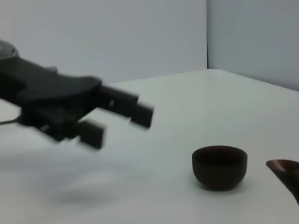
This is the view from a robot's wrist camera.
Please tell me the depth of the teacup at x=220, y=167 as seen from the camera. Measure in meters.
0.444 m

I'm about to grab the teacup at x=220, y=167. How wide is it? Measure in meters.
0.048 m

